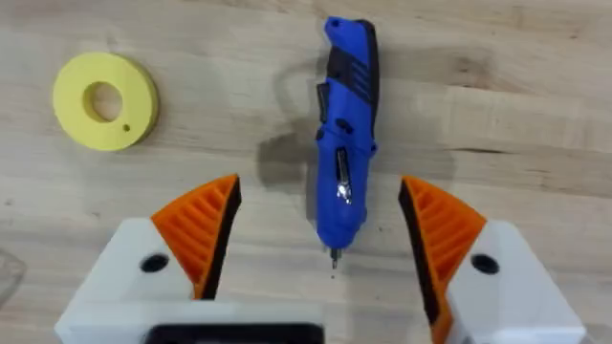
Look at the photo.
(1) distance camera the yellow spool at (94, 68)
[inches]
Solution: 12.3 in.
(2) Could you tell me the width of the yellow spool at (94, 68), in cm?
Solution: 9.4 cm.
